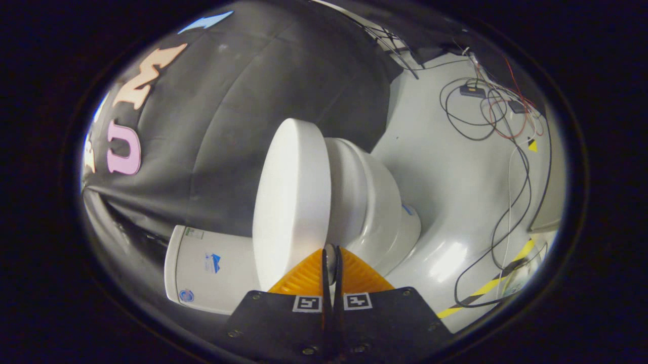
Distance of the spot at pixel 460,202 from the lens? about 34.8 cm
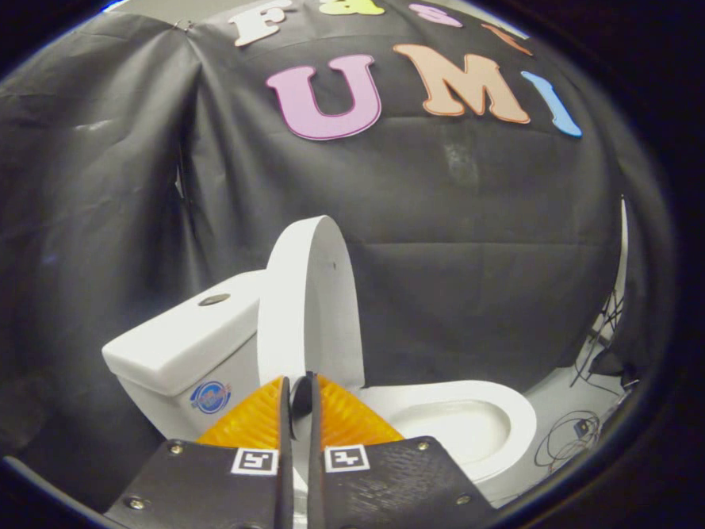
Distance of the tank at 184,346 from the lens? about 17.7 cm
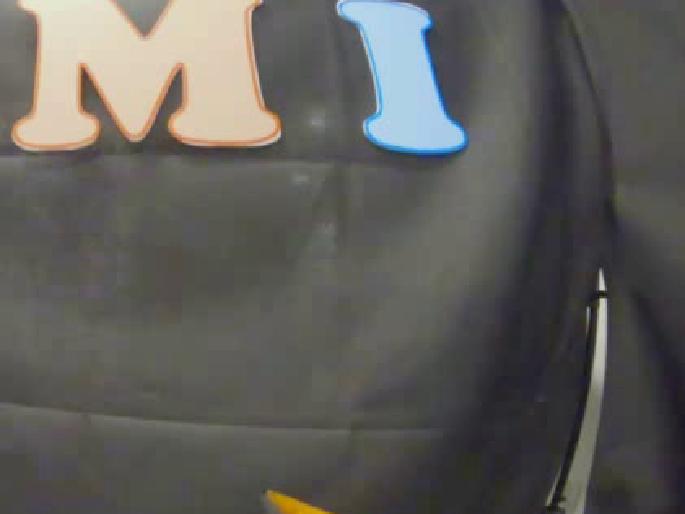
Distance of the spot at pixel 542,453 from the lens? about 73.0 cm
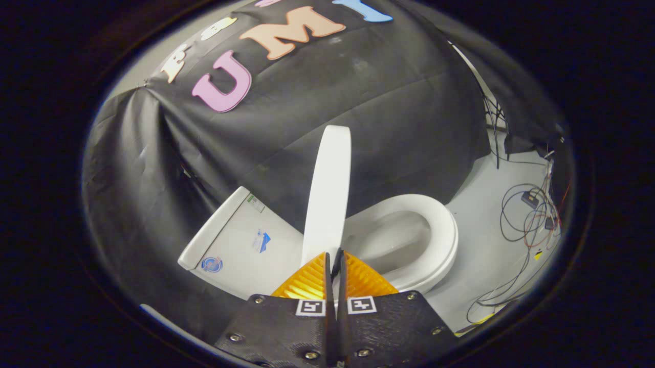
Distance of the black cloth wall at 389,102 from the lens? about 51.2 cm
